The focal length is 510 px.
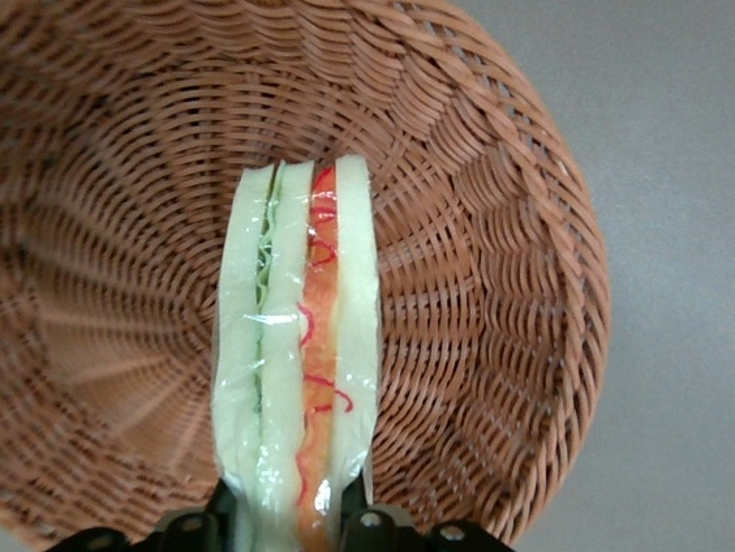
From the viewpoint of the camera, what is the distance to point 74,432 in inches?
10.03

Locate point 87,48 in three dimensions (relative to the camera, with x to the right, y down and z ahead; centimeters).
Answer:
(-10.5, -8.5, 18.9)

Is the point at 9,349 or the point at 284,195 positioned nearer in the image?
the point at 284,195

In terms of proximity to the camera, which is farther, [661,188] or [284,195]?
[661,188]

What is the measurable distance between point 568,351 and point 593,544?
162mm

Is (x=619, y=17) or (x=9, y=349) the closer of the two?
(x=619, y=17)

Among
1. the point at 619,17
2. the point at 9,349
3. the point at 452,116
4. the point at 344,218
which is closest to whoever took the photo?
the point at 344,218

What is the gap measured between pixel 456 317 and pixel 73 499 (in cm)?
20.7

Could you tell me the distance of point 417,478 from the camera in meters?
0.246

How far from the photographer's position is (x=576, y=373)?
18.1 cm

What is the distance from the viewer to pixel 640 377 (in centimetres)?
24.4

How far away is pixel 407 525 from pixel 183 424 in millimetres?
174

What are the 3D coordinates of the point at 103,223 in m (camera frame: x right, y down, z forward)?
(-0.117, -0.023, 0.223)

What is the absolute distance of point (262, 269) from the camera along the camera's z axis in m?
0.146

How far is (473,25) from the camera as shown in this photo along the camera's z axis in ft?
0.514

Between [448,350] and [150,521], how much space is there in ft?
0.575

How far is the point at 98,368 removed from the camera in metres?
0.247

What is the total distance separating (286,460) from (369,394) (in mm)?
28

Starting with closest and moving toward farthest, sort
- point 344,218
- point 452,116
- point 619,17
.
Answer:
point 344,218 < point 452,116 < point 619,17

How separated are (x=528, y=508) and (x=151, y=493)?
189 mm

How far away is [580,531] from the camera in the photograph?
273mm

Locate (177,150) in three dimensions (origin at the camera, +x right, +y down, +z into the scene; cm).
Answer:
(-8.0, -5.3, 21.3)

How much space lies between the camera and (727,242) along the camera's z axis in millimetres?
223
